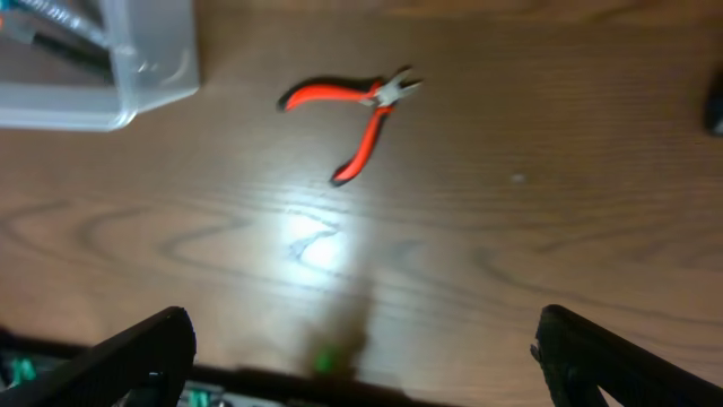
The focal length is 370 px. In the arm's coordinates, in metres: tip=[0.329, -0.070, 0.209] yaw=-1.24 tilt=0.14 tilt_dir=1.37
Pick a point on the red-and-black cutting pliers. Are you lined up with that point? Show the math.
Red-and-black cutting pliers: pixel (375, 94)
Going straight down, the gripper lands at: (393, 150)
Offset right in the picture ≈ -0.015 m
Offset up in the picture ≈ 0.044 m
Picture right, in the arm's axes = (cos(yaw), sin(yaw)) = (cos(-1.24), sin(-1.24)) = (0.325, -0.946)
Picture up, in the arm's axes = (-sin(yaw), cos(yaw)) = (0.946, 0.325)
Move = offset right × picture right + offset up × picture up = -0.015 × (0.325, -0.946) + 0.044 × (0.946, 0.325) = (0.037, 0.028) m
Target = tip + move = (0.329, -0.070) + (0.037, 0.028) = (0.366, -0.042) m
Length of the move = √(0.037² + 0.028²) = 0.046 m
Lined up (within 0.02 m)? 0.046 ≥ 0.02, so no
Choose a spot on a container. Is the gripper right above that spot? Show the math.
Container: pixel (38, 79)
Going straight down, the gripper lands at: (393, 150)
Offset right in the picture ≈ -0.321 m
Offset up in the picture ≈ 0.052 m
Picture right, in the arm's axes = (cos(yaw), sin(yaw)) = (cos(-1.24), sin(-1.24)) = (0.325, -0.946)
Picture up, in the arm's axes = (-sin(yaw), cos(yaw)) = (0.946, 0.325)
Move = offset right × picture right + offset up × picture up = -0.321 × (0.325, -0.946) + 0.052 × (0.946, 0.325) = (-0.055, 0.321) m
Target = tip + move = (0.329, -0.070) + (-0.055, 0.321) = (0.274, 0.251) m
Length of the move = √((-0.055)² + 0.321²) = 0.326 m
Lined up (within 0.02 m)? 0.326 ≥ 0.02, so no
